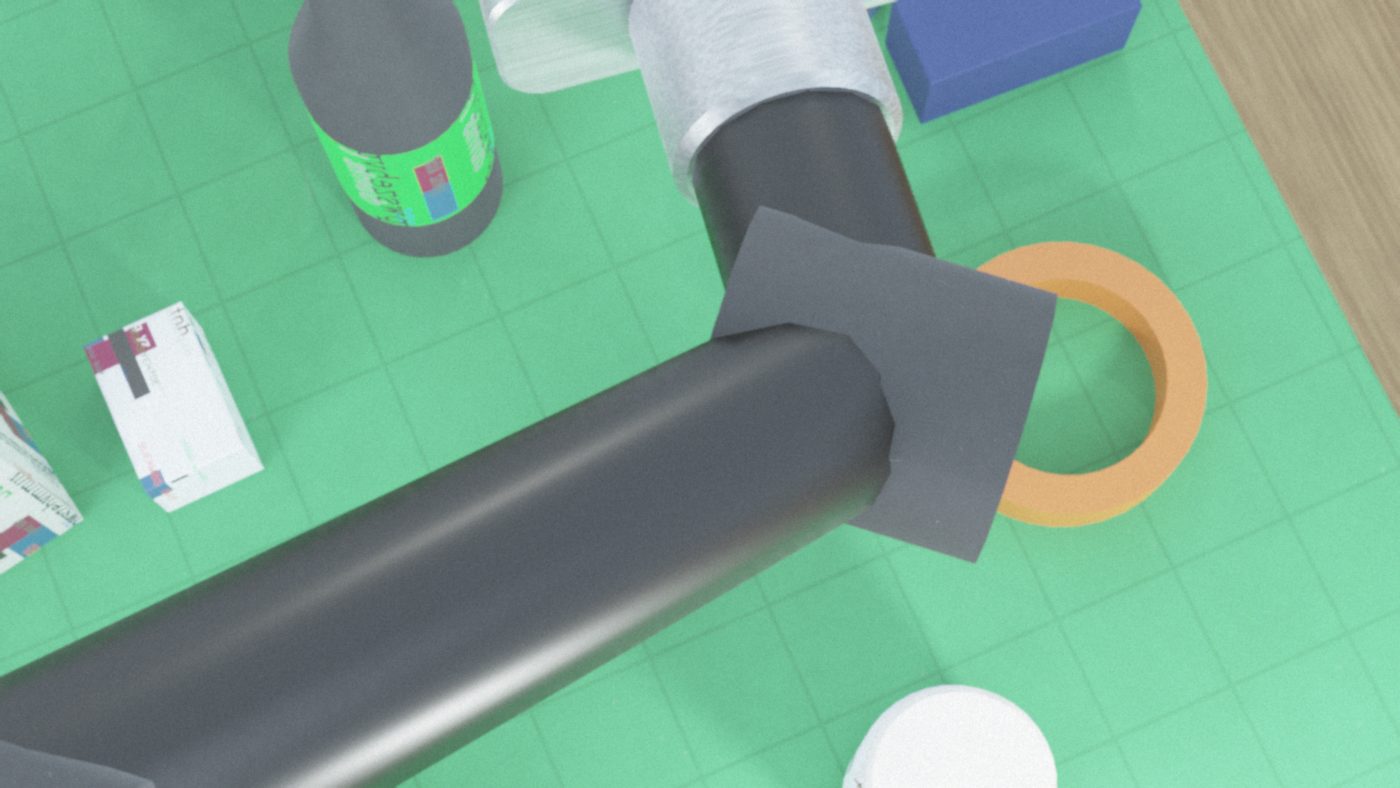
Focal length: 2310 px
Looking through the camera, the box at <172, 407> is about 85 cm away.
A straight line from the box at <172, 407> to the block at <996, 45> would be 34 cm long.
Looking at pixel <689, 193> and the block at <996, 45>, the one further back is the block at <996, 45>.
From where the picture was taken, pixel <895, 32> is about 90 cm away.
The real-world distance between pixel <1009, 495> and pixel <1212, 42> is approximately 107 cm.
Pixel <1212, 42> is more remote from the camera than pixel <1024, 274> by 96 cm.
Pixel <852, 539> lies at roughly 87 cm from the camera.
From the lens, pixel <601, 712> is about 86 cm away.
